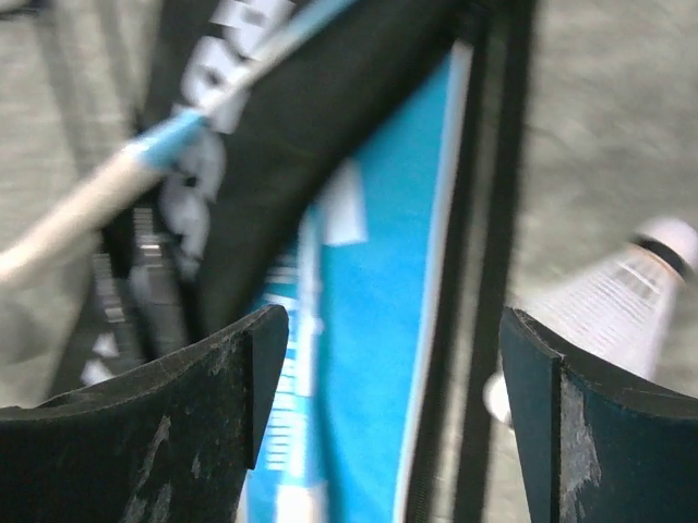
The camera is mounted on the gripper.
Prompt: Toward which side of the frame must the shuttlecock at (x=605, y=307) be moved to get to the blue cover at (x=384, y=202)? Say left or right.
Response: left

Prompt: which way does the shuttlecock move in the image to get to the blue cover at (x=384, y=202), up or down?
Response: up

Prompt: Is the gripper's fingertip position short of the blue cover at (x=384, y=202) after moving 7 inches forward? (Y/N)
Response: N

